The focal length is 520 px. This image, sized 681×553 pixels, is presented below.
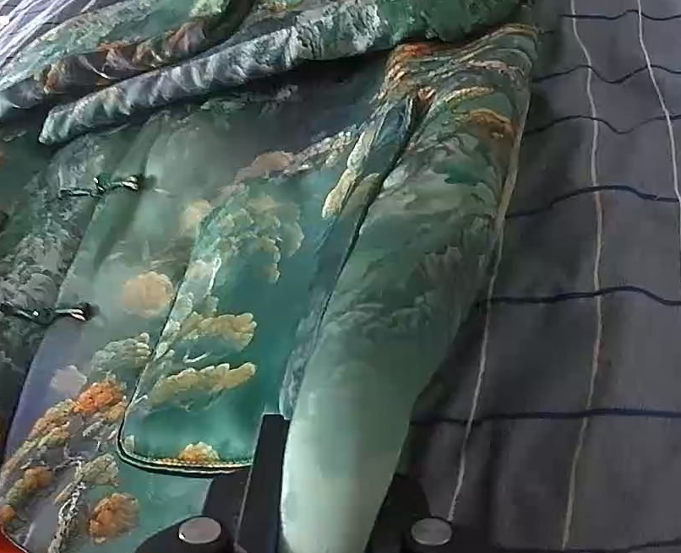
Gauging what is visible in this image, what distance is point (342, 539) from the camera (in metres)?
0.08

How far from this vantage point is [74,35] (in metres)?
0.39

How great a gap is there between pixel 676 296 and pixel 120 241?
0.28m

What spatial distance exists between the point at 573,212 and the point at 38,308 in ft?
0.93

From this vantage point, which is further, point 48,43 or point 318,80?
point 48,43

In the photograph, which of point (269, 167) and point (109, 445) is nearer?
point (109, 445)

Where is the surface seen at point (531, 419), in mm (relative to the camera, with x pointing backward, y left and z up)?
(-174, -69, -51)

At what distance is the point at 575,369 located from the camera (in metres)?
0.18

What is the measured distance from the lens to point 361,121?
255mm

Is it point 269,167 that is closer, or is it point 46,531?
point 46,531

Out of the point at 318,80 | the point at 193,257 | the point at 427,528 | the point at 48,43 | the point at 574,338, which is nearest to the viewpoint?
the point at 427,528

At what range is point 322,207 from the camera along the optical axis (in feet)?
0.68

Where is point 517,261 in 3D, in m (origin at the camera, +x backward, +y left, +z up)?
(-0.207, -0.073, 0.007)

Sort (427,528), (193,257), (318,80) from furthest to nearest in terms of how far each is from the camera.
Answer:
(318,80)
(193,257)
(427,528)

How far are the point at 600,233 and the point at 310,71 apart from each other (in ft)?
0.63

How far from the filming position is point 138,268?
10.04 inches

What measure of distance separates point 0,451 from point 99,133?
233 millimetres

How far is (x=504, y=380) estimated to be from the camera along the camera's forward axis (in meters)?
0.18

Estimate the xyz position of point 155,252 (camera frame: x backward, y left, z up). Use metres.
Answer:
(-0.256, 0.095, 0.013)

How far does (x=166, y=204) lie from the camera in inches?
10.73

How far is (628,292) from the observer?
188mm

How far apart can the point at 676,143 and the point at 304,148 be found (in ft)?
0.63

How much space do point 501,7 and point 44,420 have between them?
1.089 ft
